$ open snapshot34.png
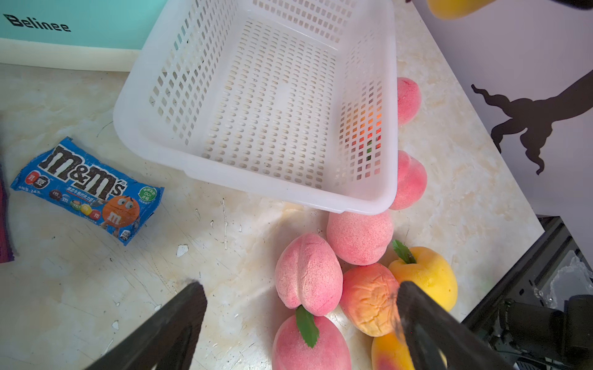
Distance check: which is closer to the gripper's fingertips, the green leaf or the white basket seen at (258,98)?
The green leaf
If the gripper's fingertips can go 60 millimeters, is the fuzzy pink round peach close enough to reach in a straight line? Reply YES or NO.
NO
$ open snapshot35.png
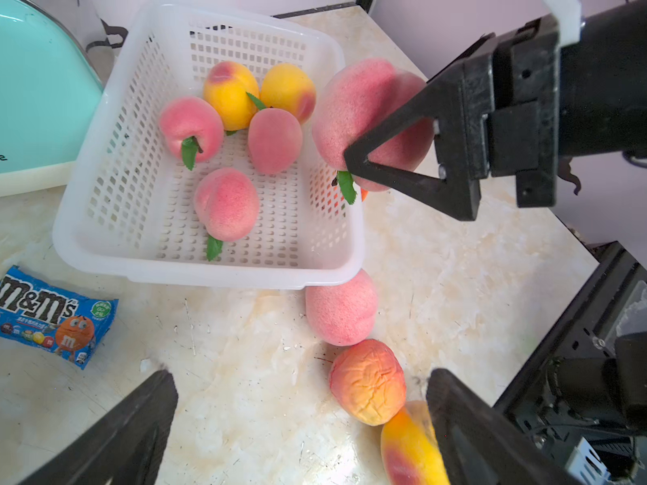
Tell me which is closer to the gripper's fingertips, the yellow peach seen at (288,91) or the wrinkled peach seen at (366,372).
The wrinkled peach
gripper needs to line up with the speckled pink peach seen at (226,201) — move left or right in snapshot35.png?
Left
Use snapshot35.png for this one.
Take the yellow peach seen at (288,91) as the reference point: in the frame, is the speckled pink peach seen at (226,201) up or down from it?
Down
